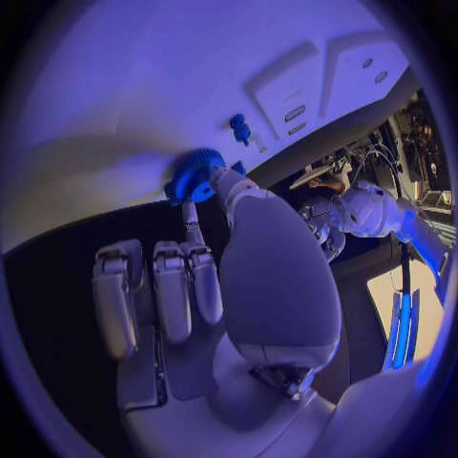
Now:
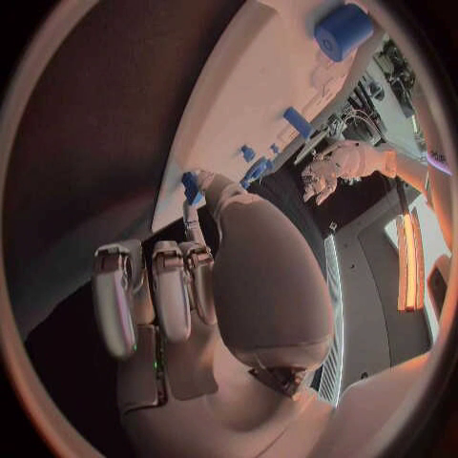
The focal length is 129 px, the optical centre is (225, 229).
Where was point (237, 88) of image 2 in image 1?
out of view
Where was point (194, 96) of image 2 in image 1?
out of view
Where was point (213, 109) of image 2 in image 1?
out of view
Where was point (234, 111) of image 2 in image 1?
out of view
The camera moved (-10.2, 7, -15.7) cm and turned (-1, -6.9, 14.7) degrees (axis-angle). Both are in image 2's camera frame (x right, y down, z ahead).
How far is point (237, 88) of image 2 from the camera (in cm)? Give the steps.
Match in image 1: out of view, so can't triangulate
Depth ~ 6.0 cm
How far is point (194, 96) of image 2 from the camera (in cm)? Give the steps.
Match in image 1: out of view, so can't triangulate
Depth ~ 6.4 cm
